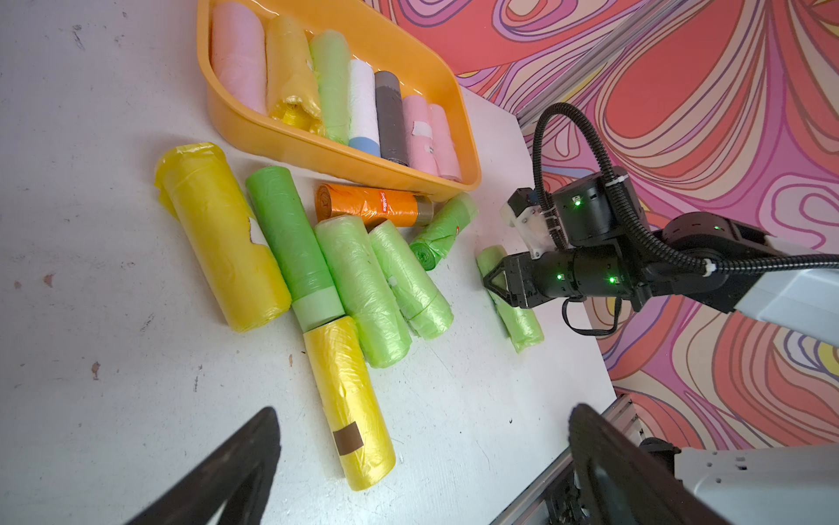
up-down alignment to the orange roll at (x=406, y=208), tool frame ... 1 in down
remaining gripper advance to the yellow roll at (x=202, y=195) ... 6 in
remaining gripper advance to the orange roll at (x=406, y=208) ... 11 in
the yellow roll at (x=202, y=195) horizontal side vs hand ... left
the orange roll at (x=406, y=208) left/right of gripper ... left
